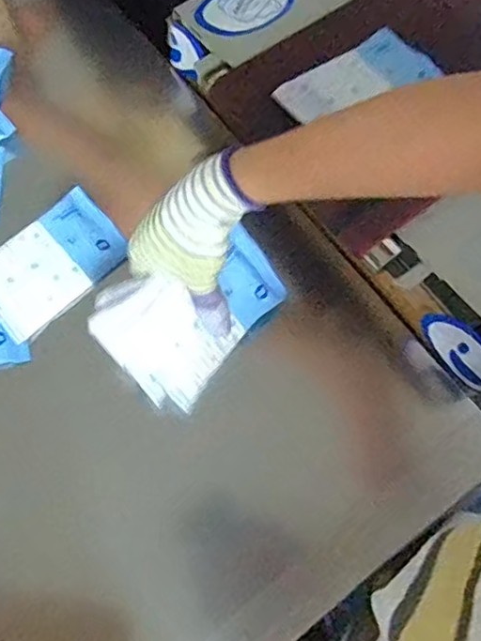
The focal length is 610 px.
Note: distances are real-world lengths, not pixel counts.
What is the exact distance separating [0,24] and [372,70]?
47.8 centimetres

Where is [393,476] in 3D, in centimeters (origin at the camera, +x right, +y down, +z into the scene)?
(17.0, 17.3, 74.3)

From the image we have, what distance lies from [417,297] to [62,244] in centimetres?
30.5

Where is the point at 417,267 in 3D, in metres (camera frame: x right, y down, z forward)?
(0.133, -0.042, 0.480)

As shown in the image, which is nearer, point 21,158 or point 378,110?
point 378,110

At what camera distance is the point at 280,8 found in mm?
548

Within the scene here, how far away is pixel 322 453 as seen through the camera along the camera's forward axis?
77.0 centimetres

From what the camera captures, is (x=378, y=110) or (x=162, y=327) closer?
(x=378, y=110)

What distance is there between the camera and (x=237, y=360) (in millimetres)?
767

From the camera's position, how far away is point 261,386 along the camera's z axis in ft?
2.521

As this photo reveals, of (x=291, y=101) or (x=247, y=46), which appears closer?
(x=291, y=101)

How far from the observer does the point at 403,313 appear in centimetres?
54.5

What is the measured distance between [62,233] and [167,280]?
137 mm

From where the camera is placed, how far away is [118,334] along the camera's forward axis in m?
0.450

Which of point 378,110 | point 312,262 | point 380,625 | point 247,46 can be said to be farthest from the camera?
point 312,262

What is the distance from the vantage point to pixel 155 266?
1.500 ft

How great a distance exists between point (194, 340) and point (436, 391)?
249 mm

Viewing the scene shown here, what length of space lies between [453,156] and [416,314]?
214 mm

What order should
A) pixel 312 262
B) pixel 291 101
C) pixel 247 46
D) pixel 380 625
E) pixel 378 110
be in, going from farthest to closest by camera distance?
pixel 312 262
pixel 247 46
pixel 291 101
pixel 380 625
pixel 378 110

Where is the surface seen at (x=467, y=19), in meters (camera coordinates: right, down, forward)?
(0.221, -0.297, 0.594)

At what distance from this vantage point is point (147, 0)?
0.647 metres

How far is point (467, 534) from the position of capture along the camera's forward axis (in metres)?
0.393

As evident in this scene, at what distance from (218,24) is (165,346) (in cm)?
30.8
